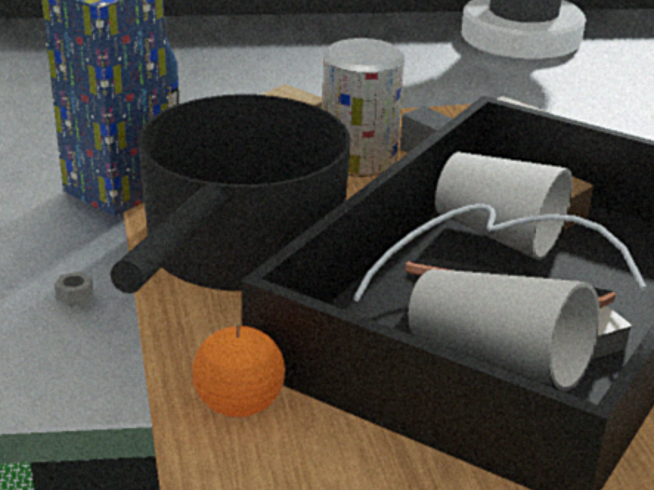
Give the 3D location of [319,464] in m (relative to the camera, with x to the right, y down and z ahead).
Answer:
(-0.005, 0.141, 0.730)

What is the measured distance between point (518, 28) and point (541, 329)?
66.6 centimetres

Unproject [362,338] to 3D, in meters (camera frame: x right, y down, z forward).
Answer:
(0.023, 0.061, 0.737)

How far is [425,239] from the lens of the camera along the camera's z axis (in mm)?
971

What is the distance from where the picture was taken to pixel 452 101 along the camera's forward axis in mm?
1228

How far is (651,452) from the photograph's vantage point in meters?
0.750

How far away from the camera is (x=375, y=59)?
102.8 centimetres

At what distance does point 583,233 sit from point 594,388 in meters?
0.218

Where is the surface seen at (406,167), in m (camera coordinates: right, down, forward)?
(0.065, -0.063, 0.932)

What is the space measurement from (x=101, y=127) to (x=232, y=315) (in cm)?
20.9

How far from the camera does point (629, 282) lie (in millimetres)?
922

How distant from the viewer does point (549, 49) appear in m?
1.326

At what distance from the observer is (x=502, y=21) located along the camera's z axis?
1340 mm

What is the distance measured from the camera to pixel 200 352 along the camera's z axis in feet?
2.468

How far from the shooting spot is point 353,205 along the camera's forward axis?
86.9cm

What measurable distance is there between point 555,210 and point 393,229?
14.1cm
